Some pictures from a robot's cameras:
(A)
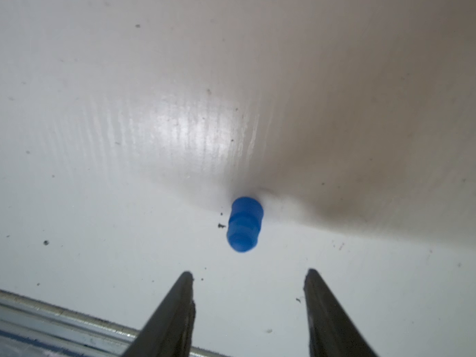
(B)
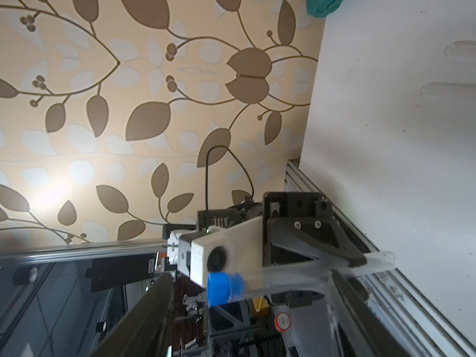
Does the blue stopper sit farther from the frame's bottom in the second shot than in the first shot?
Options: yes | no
no

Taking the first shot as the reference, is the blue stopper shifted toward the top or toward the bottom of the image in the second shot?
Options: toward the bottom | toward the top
toward the bottom

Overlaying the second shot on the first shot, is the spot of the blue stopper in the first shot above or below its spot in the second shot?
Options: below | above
above

